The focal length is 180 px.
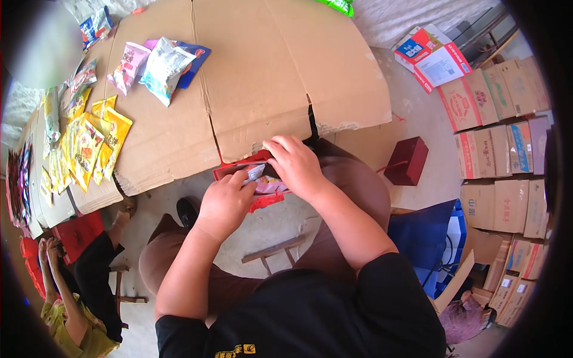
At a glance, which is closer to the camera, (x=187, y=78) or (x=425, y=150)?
(x=187, y=78)

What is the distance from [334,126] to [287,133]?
0.121 metres

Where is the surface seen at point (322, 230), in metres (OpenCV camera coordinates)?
(0.121, 0.164, 0.484)

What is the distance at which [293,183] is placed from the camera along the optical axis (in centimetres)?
35.3

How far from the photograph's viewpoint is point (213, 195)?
12.73 inches

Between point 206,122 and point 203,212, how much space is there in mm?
181

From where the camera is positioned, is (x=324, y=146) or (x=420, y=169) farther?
(x=420, y=169)

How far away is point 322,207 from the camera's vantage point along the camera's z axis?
0.351 metres

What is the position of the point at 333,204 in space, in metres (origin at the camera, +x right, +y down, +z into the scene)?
(0.106, 0.062, 0.343)

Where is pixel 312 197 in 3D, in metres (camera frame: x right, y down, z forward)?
(0.065, 0.050, 0.353)

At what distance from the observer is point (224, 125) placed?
366mm

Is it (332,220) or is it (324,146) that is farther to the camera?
(324,146)

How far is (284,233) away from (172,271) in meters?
0.632

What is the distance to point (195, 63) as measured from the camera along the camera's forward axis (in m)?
0.329

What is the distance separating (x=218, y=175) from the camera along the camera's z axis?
44.3 centimetres

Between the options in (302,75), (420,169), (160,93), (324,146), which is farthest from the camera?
(420,169)

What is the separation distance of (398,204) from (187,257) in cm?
119.6

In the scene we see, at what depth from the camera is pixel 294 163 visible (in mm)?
339

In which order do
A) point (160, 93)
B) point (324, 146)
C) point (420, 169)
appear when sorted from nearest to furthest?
1. point (160, 93)
2. point (324, 146)
3. point (420, 169)

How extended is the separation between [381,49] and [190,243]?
1.611 meters

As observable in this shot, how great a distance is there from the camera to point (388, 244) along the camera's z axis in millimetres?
324

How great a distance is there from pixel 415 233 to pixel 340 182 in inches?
12.65

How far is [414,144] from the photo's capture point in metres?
0.813
